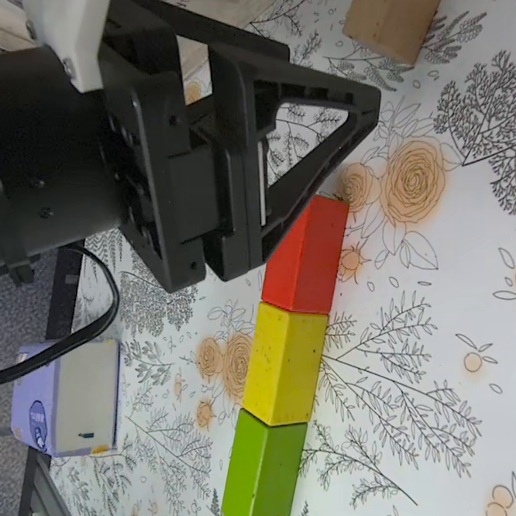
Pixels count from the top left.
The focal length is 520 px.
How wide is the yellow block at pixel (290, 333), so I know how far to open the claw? ~3.9 centimeters
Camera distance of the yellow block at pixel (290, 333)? ~28.2 centimeters
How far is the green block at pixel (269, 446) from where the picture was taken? ~28.9 centimeters
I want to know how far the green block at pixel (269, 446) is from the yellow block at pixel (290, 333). ~6.1 centimeters
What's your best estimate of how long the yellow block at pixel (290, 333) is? ~5.9 centimeters
